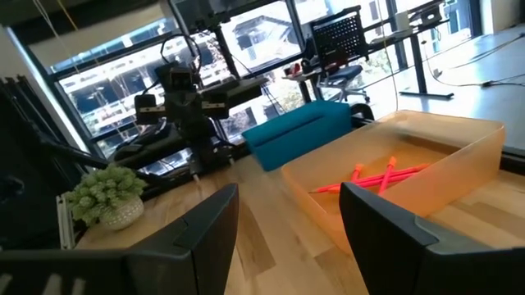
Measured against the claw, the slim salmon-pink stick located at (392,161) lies right.
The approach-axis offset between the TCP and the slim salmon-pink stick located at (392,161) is 11.6 inches.
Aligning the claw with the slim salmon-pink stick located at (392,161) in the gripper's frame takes 7.4 inches right and 4.4 inches down.
